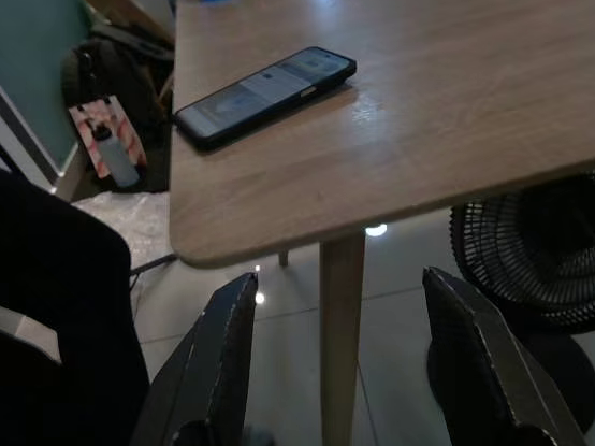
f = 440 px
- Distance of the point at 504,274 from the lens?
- 60.2 cm.
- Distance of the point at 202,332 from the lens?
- 8.1 cm.
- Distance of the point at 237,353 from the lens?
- 8.3 cm.
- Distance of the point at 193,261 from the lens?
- 25.7 cm.
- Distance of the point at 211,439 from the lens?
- 6.6 cm.
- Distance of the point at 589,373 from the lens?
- 82.3 cm.
